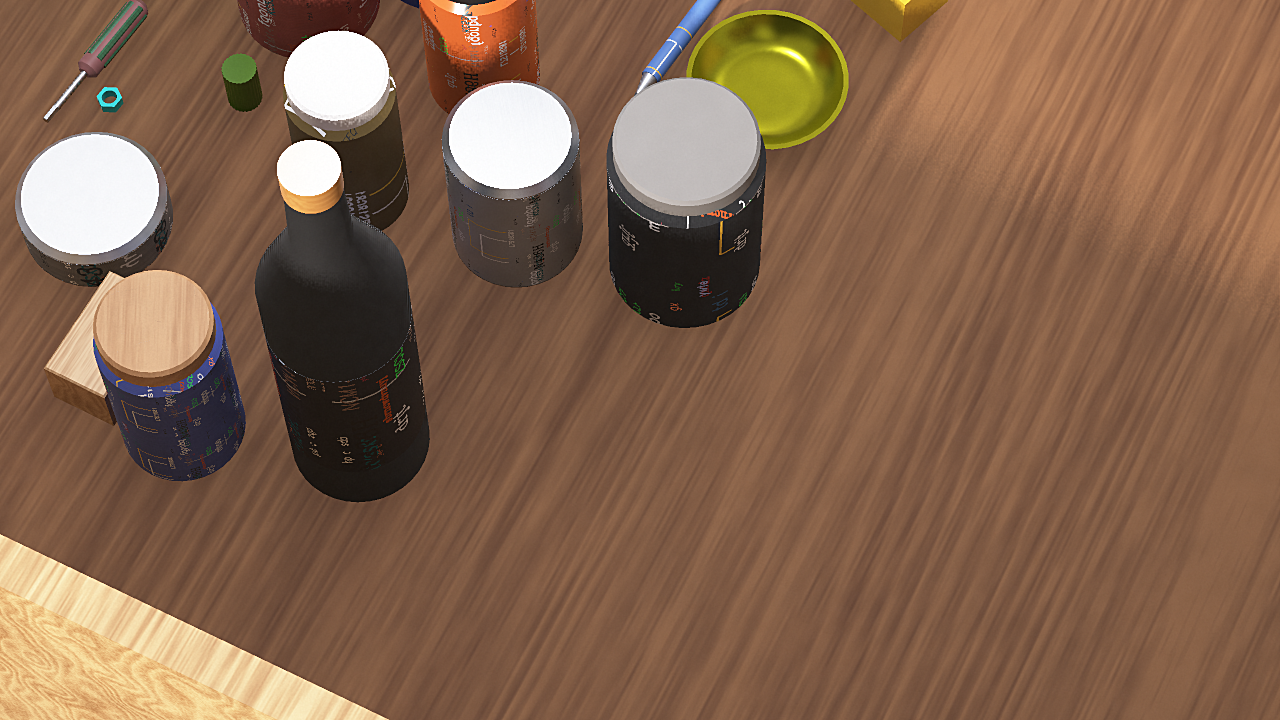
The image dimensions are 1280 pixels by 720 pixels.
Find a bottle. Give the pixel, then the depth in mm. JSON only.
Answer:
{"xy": [341, 337], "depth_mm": 1607}

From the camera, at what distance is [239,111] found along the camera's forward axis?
1888 mm

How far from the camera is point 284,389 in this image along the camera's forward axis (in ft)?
5.522

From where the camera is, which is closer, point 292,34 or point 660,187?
point 660,187

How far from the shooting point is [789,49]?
189.9cm

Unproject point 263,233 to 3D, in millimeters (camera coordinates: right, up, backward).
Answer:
(-214, 72, -1853)

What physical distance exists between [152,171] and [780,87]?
0.363m

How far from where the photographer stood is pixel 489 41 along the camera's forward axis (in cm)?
179.8

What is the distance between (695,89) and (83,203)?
35.7 cm

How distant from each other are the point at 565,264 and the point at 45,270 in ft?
0.961

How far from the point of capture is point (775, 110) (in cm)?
188.2

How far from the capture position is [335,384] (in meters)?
1.646

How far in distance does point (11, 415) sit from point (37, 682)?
0.377 metres

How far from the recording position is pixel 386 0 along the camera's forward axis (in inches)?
75.65

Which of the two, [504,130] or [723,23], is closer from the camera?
[504,130]

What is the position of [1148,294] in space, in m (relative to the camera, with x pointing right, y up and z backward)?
(0.286, 0.037, -1.833)

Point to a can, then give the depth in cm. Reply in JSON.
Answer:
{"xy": [94, 208], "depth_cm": 182.0}

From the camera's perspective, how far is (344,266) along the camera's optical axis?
158.2 cm
